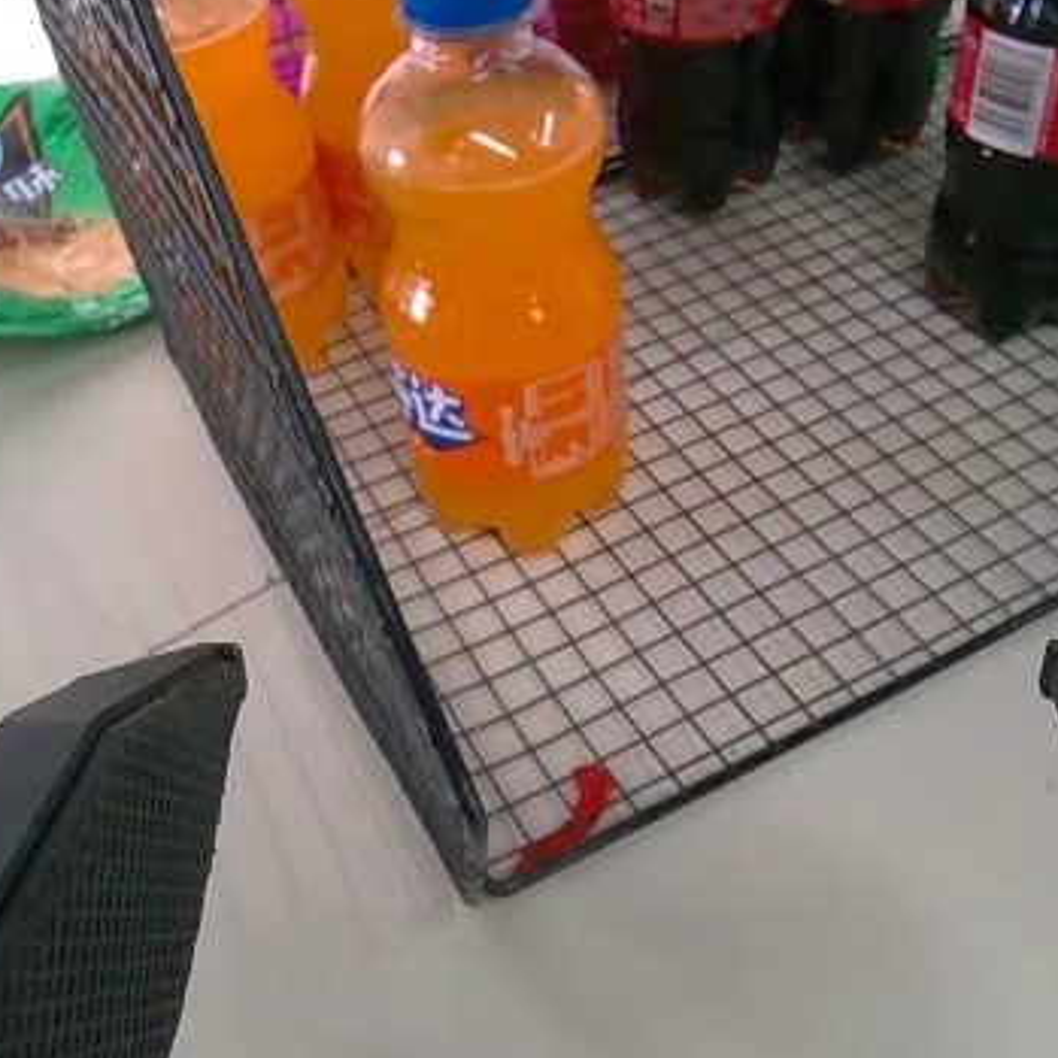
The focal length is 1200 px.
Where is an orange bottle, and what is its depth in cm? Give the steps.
Location: (486, 119)
Edges: (394, 241), (596, 223)
Apparent span = sqrt((596 - 394)**2 + (241 - 223)**2) = 203 px
Real span ~ 4.7 cm
Depth = focal length * real span / apparent span = 1200 * 4.7 / 203 = 27.8 cm
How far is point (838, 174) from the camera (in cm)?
45.6
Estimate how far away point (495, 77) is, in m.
0.254
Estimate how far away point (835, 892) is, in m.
0.256
